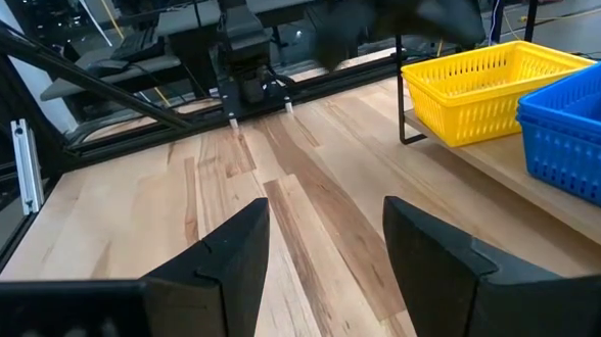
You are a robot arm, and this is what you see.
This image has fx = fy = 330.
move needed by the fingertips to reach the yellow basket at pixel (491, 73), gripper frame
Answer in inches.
Right 10 in, up 0 in and forward 14 in.
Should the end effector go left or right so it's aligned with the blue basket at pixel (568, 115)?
Right.
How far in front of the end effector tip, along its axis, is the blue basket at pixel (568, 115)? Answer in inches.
5 in.
